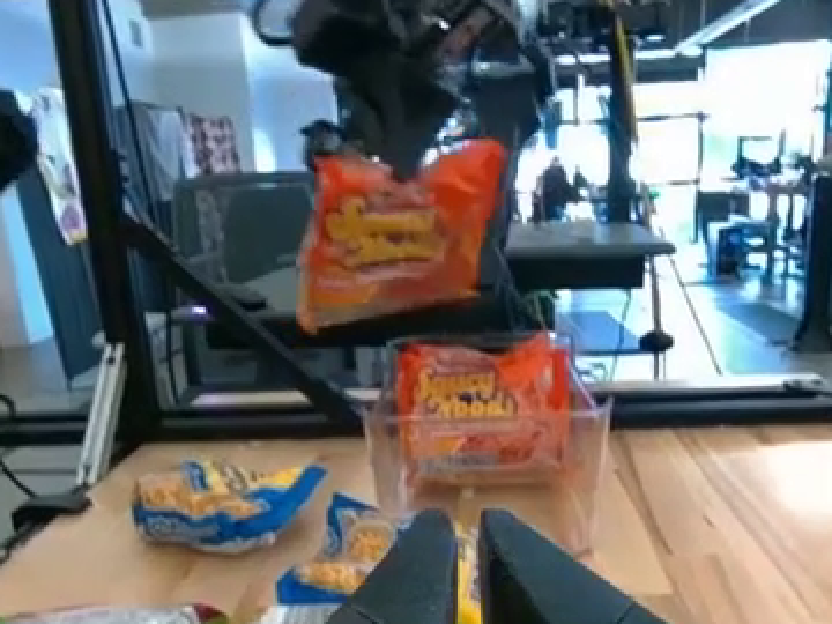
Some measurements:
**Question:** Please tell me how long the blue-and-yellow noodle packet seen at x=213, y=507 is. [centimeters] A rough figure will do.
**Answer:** 12 centimetres

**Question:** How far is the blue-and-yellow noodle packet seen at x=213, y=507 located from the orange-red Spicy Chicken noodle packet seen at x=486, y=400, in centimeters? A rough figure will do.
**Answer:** 21 centimetres

